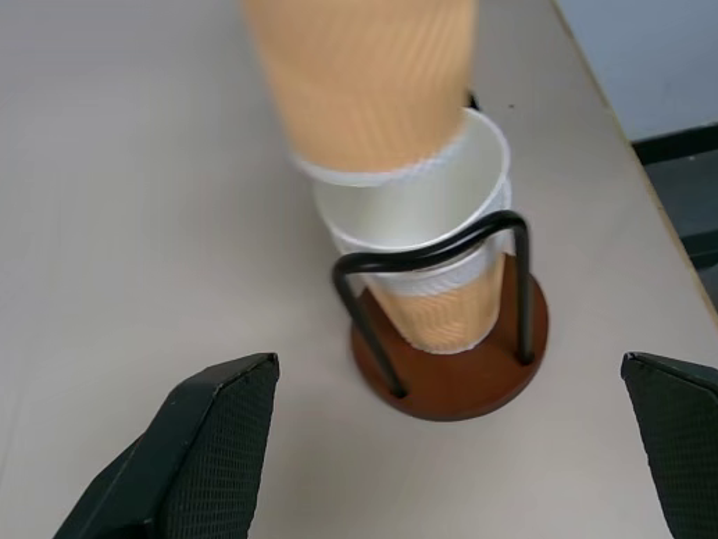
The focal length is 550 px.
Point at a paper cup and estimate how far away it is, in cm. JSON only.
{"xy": [367, 71], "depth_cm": 12.7}
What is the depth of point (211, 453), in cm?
7.1
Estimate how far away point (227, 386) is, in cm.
7.9
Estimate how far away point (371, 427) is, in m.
0.270
